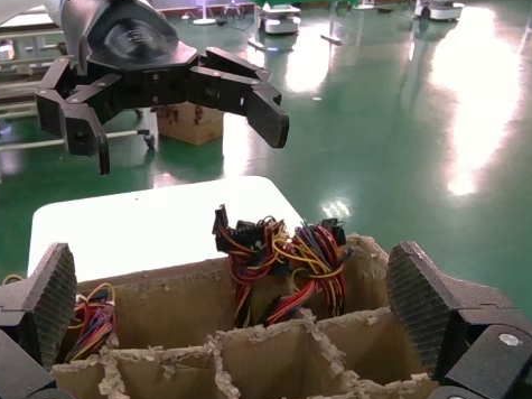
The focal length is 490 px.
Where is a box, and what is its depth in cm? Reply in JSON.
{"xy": [188, 123], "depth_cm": 329.1}
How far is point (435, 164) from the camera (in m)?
2.871
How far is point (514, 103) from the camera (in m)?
3.659
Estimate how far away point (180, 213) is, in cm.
111.8
